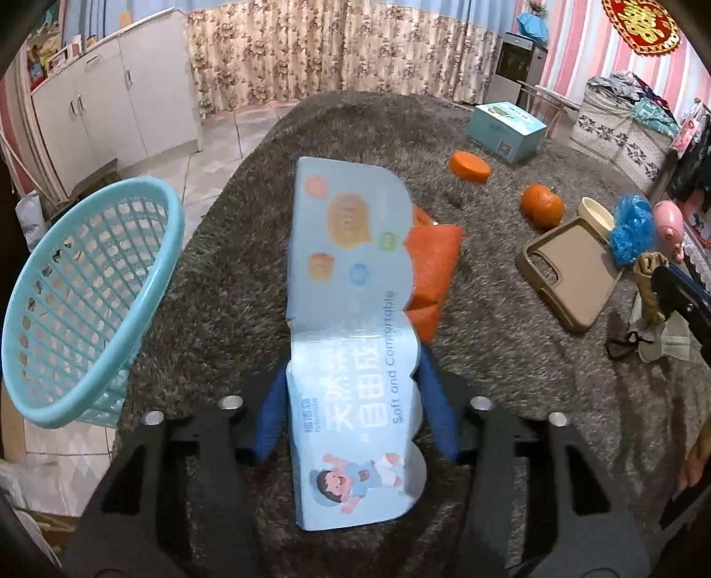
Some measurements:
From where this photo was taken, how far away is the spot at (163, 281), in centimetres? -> 13.8 centimeters.
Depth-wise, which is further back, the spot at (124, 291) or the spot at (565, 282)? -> The spot at (124, 291).
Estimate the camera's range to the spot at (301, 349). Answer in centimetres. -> 10.6 centimeters.
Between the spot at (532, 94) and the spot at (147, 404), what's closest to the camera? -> The spot at (147, 404).
